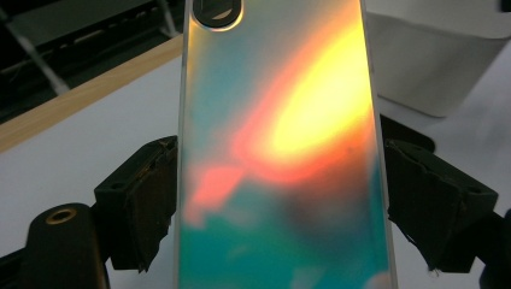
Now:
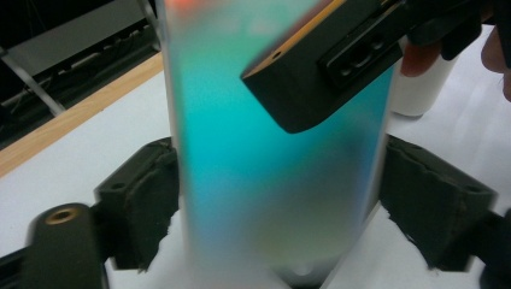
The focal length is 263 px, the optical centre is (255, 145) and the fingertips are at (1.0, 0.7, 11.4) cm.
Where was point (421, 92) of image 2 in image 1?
[448, 93]
